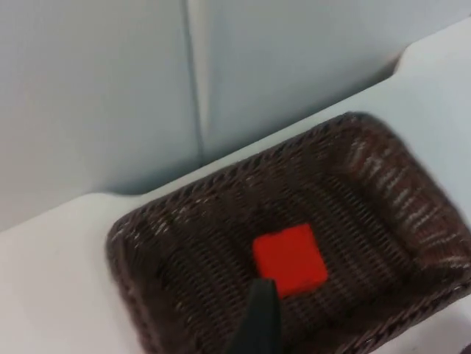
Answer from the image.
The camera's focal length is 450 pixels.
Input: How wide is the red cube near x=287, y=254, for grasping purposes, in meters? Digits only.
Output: 0.054
